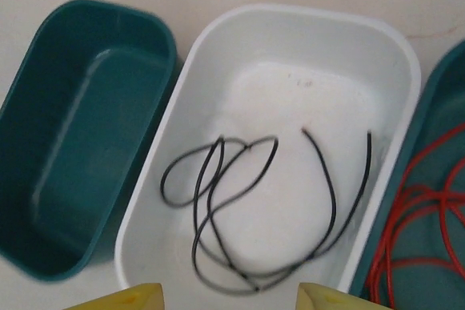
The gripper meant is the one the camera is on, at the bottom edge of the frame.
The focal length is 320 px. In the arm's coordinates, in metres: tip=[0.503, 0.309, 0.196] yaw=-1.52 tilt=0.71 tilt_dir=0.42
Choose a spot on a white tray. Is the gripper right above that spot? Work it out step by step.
White tray: pixel (292, 90)
Going straight down, the gripper lands at: (290, 265)
Error right in the image: about 0.007 m
Error up in the image: about 0.150 m
Image right, in the arm's axes = (cos(yaw), sin(yaw)) = (cos(-1.52), sin(-1.52)) = (0.051, -0.999)
Image up, in the arm's axes = (-sin(yaw), cos(yaw)) = (0.999, 0.051)
Move = error right * image right + error up * image up = 0.007 * (0.051, -0.999) + 0.150 * (0.999, 0.051) = (0.150, 0.001) m
Goal = tip + move = (0.503, 0.309) + (0.150, 0.001) = (0.653, 0.310) m
Distance to move = sqrt(0.150^2 + 0.001^2) = 0.150 m
Lined up (within 0.02 m)? 0.150 >= 0.02, so no
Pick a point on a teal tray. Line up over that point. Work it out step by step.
Teal tray: pixel (459, 90)
Going straight down, the gripper lands at: (290, 265)
Error right in the image: about 0.128 m
Error up in the image: about 0.128 m
Image right, in the arm's axes = (cos(yaw), sin(yaw)) = (cos(-1.52), sin(-1.52)) = (0.051, -0.999)
Image up, in the arm's axes = (-sin(yaw), cos(yaw)) = (0.999, 0.051)
Move = error right * image right + error up * image up = 0.128 * (0.051, -0.999) + 0.128 * (0.999, 0.051) = (0.134, -0.121) m
Goal = tip + move = (0.503, 0.309) + (0.134, -0.121) = (0.637, 0.188) m
Distance to move = sqrt(0.134^2 + (-0.121)^2) = 0.181 m
Already lined up (within 0.02 m)? 0.181 >= 0.02, so no
